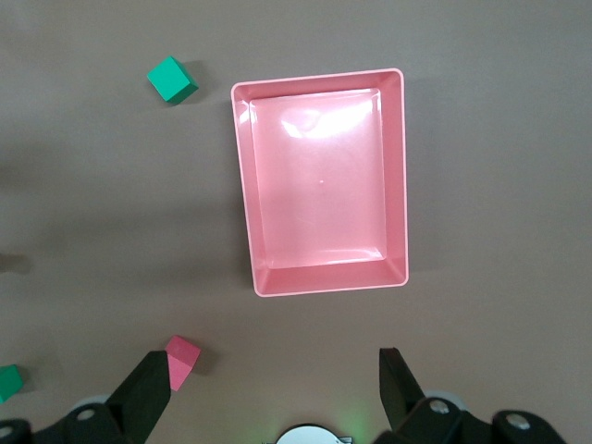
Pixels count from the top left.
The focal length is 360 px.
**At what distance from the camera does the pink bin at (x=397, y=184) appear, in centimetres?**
55.1 centimetres

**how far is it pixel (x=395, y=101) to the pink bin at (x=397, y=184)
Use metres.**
0.123 metres

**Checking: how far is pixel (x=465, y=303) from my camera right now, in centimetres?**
66.6 centimetres

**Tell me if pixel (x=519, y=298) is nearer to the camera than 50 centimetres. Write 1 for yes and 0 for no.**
0

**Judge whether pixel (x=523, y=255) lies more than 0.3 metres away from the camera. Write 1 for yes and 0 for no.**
1

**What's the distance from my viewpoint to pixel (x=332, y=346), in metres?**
0.690 metres

